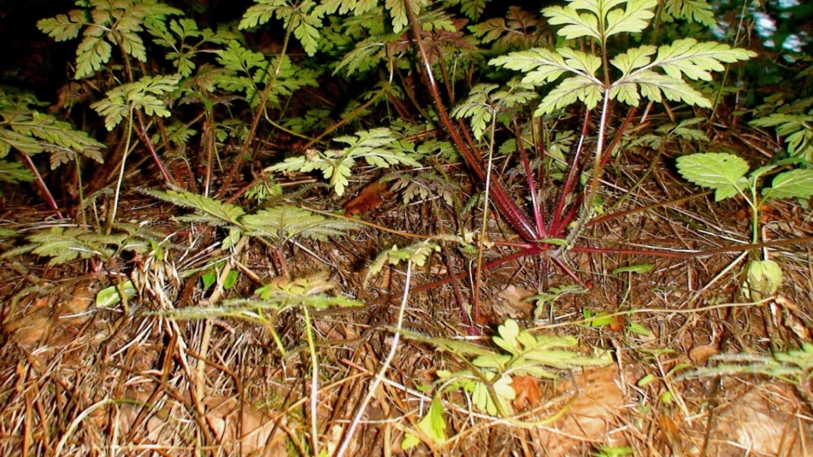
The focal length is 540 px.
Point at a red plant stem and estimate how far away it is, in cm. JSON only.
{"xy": [567, 182], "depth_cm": 20.6}
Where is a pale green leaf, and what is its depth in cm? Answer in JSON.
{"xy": [294, 224], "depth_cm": 17.2}
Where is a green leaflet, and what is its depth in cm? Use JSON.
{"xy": [348, 157], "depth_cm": 18.8}
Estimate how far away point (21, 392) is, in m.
0.156
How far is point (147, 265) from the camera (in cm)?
18.6
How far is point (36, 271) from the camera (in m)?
0.195
